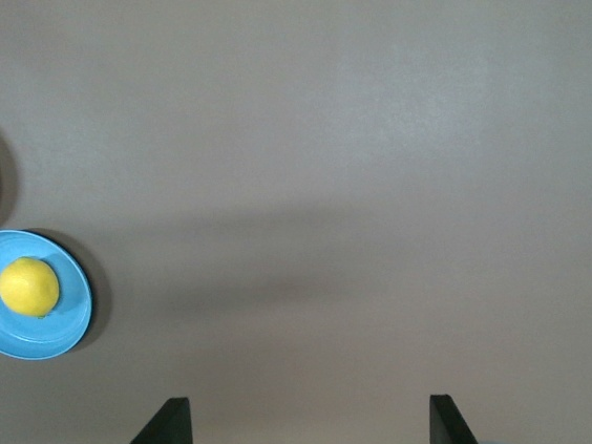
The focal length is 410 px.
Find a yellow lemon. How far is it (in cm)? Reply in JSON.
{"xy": [28, 287], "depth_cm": 54.6}
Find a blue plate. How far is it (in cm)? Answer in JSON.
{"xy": [63, 326], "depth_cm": 60.4}
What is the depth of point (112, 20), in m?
0.515
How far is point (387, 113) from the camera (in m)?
0.535
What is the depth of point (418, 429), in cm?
64.2
